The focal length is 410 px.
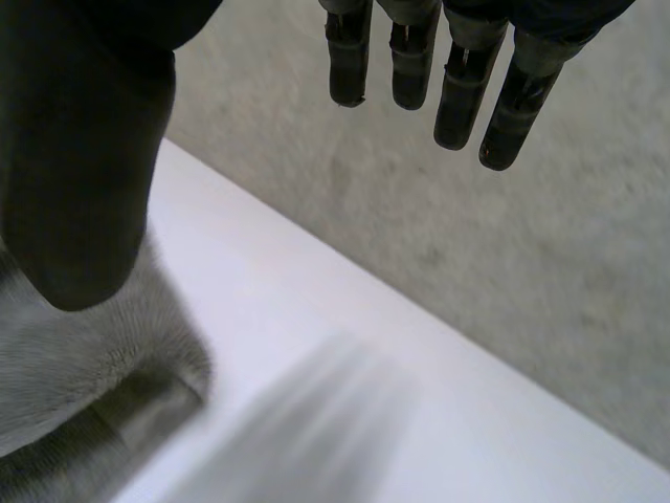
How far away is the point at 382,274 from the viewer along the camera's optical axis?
2.016ft

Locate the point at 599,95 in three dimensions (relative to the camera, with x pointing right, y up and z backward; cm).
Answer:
(30.1, 17.1, -45.8)

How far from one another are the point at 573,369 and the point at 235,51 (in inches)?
26.51

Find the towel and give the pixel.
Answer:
(73, 367)

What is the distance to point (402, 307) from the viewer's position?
0.573 meters

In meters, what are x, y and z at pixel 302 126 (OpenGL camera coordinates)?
(-0.045, 0.186, -0.630)

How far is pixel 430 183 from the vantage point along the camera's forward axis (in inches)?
22.02

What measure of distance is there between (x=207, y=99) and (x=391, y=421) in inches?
23.04

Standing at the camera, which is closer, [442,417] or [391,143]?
[442,417]

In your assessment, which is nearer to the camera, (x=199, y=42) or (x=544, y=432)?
(x=544, y=432)

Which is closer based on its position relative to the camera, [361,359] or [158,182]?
[361,359]

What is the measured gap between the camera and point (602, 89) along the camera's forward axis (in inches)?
17.95

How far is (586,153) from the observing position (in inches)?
18.62

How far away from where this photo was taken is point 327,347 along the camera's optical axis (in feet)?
1.436

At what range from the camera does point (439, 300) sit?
22.91 inches

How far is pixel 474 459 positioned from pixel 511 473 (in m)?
0.038

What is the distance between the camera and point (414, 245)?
585mm

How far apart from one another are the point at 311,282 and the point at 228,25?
0.441m
